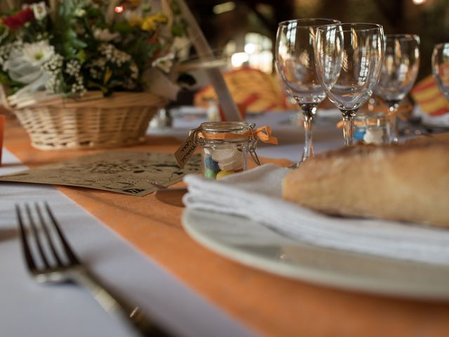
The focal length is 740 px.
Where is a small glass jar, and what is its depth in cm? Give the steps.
Position in the image: (226, 147)
Endpoints: (202, 163), (253, 127)
Size in the image = √((253 - 202)² + (163 - 127)²) = 62 px
Real size ≈ 5.6 cm
Depth = focal length × real size / size in the image = 740 × 5.6 / 62 = 66.8 cm
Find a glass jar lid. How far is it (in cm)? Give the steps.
Position in the image: (226, 131)
Endpoints: (197, 132), (253, 131)
Size in the image = √((253 - 197)² + (132 - 131)²) = 56 px
Real size ≈ 5.0 cm
Depth = focal length × real size / size in the image = 740 × 5.0 / 56 = 66.1 cm
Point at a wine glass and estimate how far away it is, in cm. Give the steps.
Position in the image: (300, 69)
Endpoints: (296, 20), (307, 156)
Size in the image = √((307 - 296)² + (156 - 20)²) = 136 px
Real size ≈ 13.3 cm
Depth = focal length × real size / size in the image = 740 × 13.3 / 136 = 72.4 cm
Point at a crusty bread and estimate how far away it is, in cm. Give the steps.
Position in the image: (378, 181)
Endpoints: (283, 184), (448, 180)
Size in the image = √((448 - 283)² + (184 - 180)²) = 165 px
Real size ≈ 10.8 cm
Depth = focal length × real size / size in the image = 740 × 10.8 / 165 = 48.4 cm
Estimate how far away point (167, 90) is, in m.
1.001
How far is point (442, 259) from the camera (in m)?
0.440
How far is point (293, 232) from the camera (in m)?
0.481
